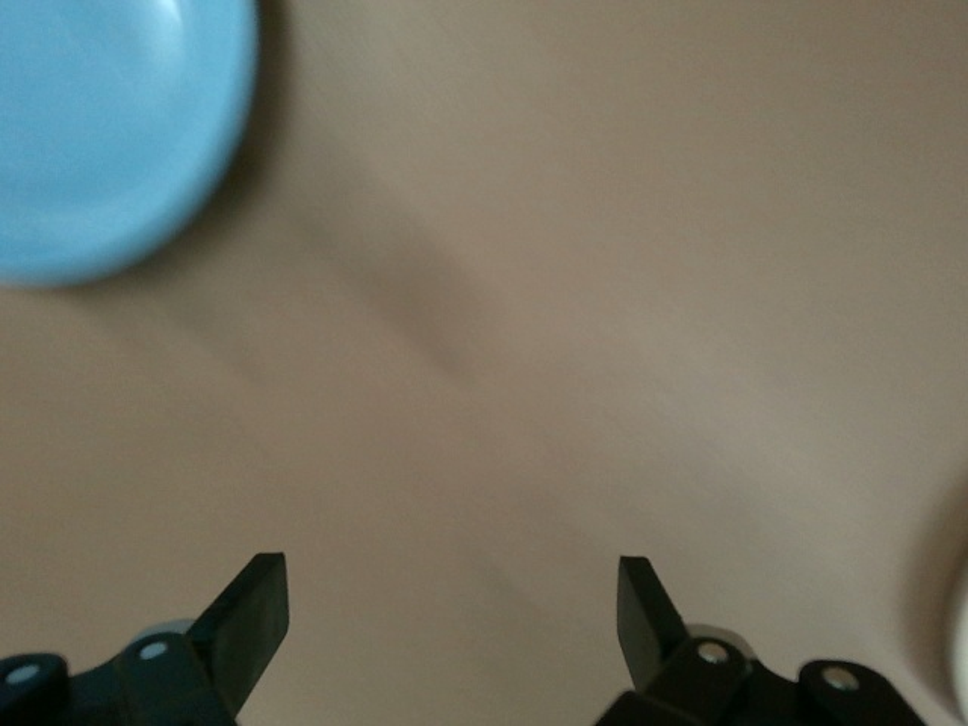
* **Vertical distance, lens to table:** 10.0 inches
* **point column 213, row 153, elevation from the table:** 0.9 inches
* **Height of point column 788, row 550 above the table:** 0.0 inches
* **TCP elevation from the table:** 4.2 inches
